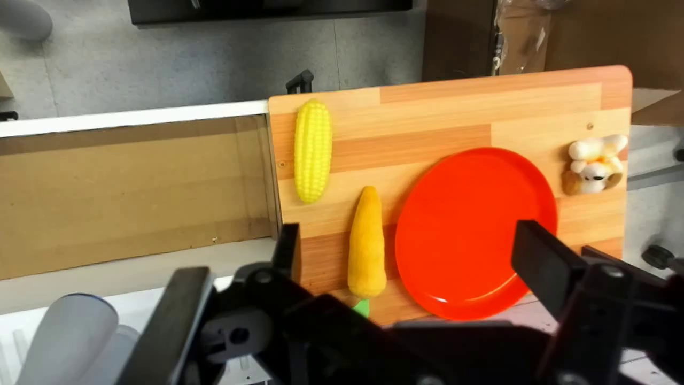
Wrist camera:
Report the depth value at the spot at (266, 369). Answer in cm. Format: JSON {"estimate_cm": 11.1}
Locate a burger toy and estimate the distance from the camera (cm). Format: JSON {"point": null, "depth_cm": null}
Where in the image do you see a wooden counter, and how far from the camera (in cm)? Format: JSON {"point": [408, 125], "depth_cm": 38.1}
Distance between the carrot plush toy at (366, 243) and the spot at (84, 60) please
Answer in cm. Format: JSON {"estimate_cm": 85.2}
